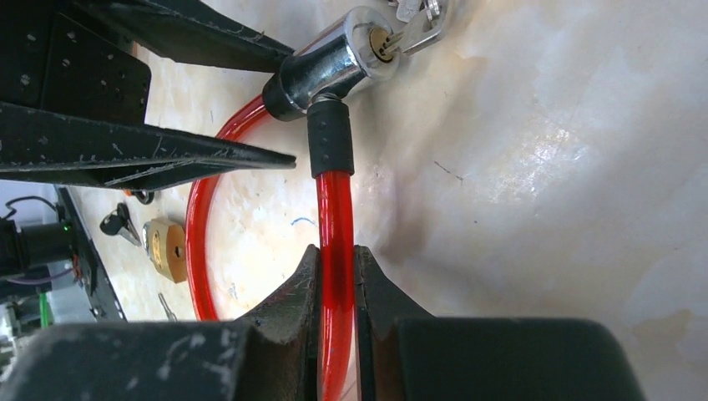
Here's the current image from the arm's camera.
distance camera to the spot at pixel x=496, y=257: 0.12 m
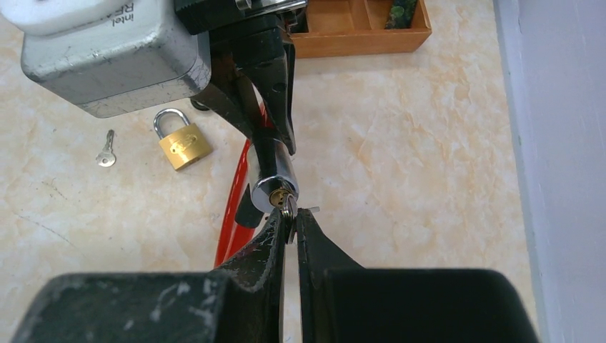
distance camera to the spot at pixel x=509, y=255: 0.43 m
